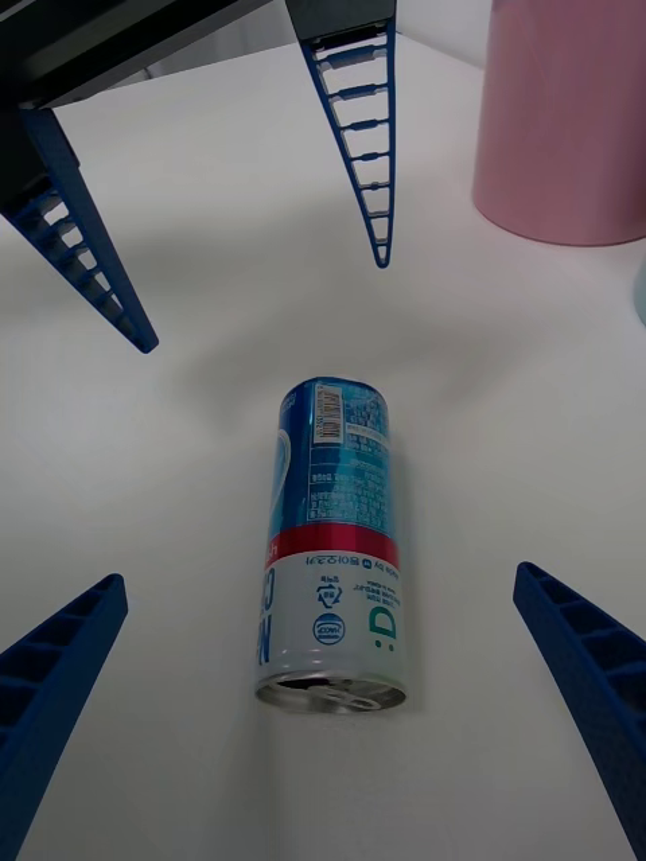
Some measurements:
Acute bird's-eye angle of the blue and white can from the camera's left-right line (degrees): 88°
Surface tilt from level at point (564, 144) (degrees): 89°
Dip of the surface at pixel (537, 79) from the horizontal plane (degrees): 88°
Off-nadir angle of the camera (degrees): 40°
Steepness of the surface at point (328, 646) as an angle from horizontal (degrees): 6°
